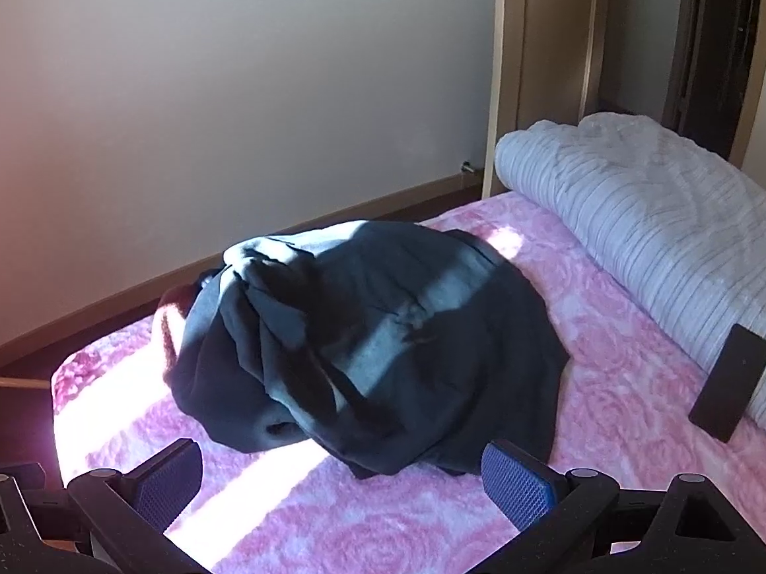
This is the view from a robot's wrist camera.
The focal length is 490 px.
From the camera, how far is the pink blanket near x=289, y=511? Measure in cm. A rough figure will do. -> About 50 centimetres
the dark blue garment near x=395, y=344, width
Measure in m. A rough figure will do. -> About 0.51 metres
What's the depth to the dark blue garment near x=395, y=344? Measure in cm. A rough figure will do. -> About 61 centimetres
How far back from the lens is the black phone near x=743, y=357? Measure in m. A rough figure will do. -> About 0.53 metres
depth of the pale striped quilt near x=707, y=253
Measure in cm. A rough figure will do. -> About 63 centimetres
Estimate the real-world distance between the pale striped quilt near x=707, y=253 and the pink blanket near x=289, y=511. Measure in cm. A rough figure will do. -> About 73 centimetres
